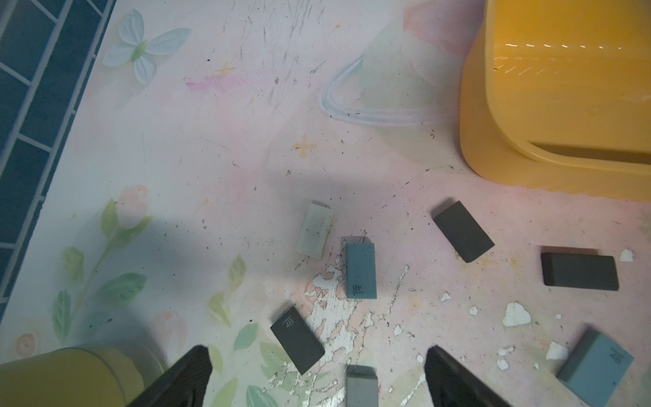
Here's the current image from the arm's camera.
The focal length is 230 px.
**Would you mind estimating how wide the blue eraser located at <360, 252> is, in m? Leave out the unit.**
0.024

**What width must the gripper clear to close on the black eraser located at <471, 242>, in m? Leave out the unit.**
0.027

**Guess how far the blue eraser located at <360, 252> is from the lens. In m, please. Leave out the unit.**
0.197

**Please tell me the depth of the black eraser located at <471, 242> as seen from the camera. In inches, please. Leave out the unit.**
7.4

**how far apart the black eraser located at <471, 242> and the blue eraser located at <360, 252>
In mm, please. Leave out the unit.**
92

